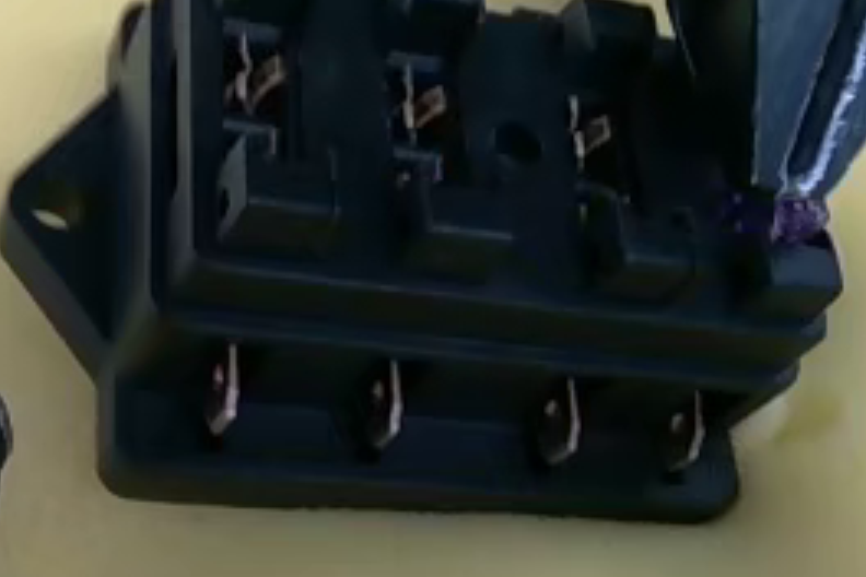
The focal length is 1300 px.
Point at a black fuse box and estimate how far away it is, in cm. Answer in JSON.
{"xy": [382, 240], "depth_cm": 10.8}
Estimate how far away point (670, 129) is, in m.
0.12
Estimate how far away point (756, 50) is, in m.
0.11
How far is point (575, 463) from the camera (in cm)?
12.2
